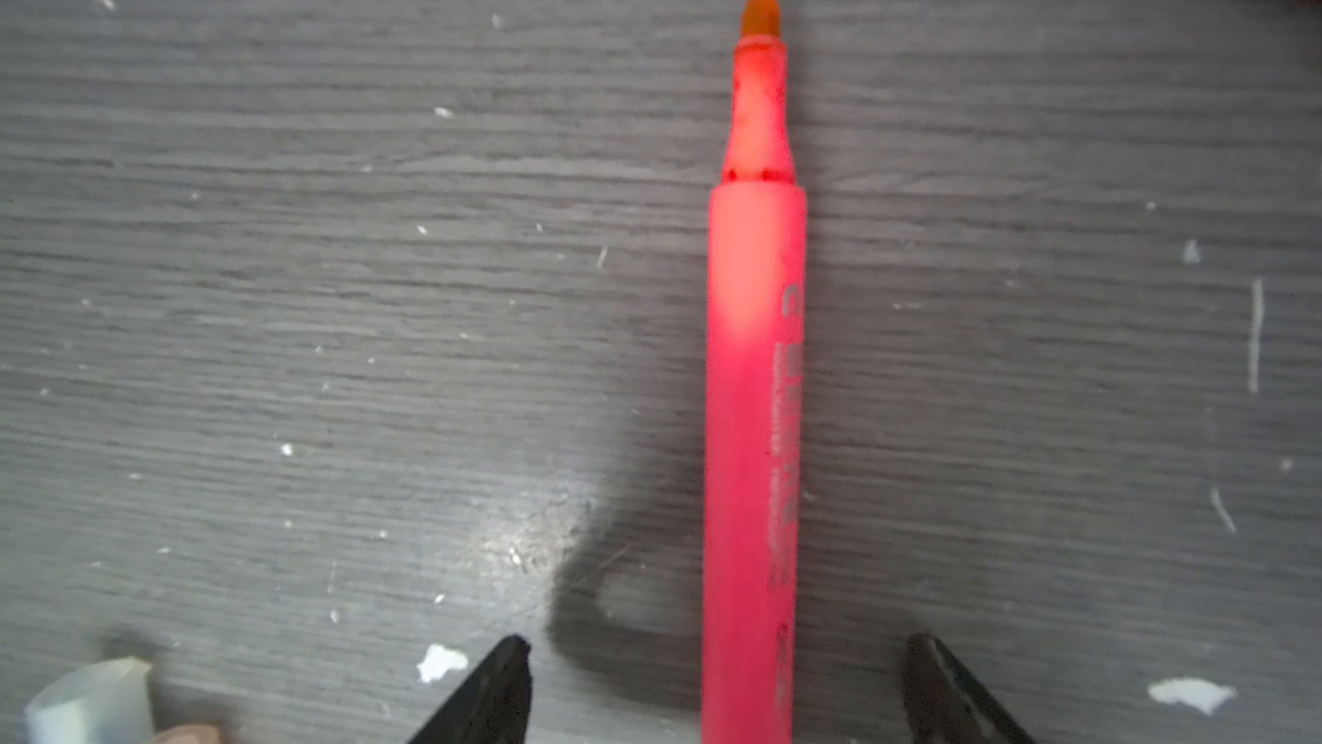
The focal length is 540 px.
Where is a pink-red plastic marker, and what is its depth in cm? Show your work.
Position in the image: (752, 410)
Edge pixels: (706, 402), (801, 404)
Apparent span = √((801 − 706)² + (404 − 402)²) = 95 px
Real span ≈ 1.4 cm
Depth = focal length × real span ÷ apparent span = 540 × 1.4 ÷ 95 = 8.0 cm
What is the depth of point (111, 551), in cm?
11.5
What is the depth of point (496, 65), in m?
0.092
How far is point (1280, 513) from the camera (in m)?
0.085
